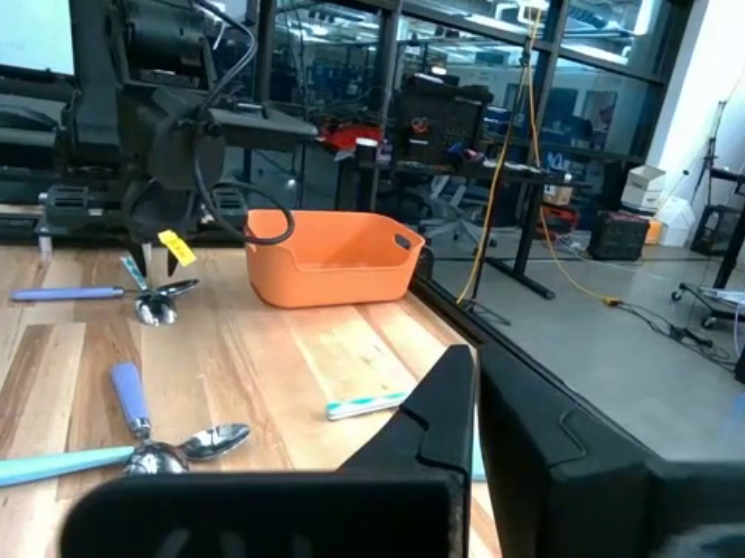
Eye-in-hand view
**Question:** Looking at a see-through print of this image from the printed side, is the spoon at (6, 471) to the right or left of the teal-and-white striped handle at (362, 405)?
a) left
b) right
**Answer:** a

**Question:** Suppose the teal-and-white striped handle at (362, 405) is pushed on its left side, camera view. Does it slide toward the spoon at (6, 471)?
a) no
b) yes
**Answer:** a

